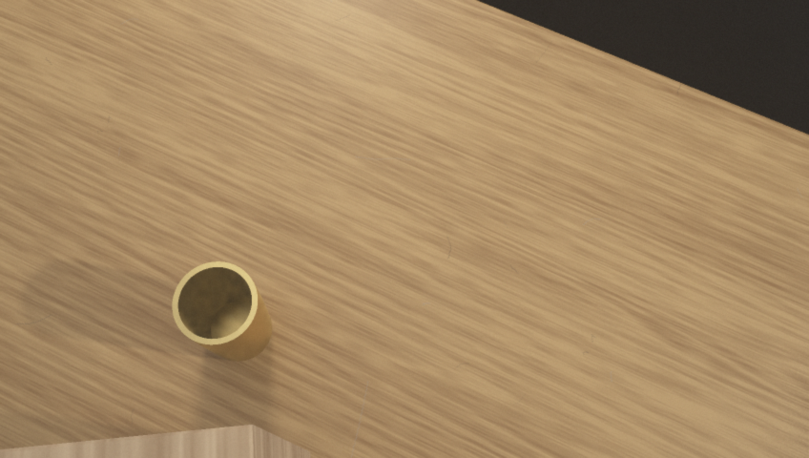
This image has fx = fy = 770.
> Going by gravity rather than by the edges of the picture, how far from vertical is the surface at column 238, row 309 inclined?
90 deg
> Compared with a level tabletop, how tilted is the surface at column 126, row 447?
0 deg
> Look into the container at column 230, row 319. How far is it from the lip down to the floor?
0.05 metres
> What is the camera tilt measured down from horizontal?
71 deg
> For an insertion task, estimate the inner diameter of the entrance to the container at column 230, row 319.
0.03 metres
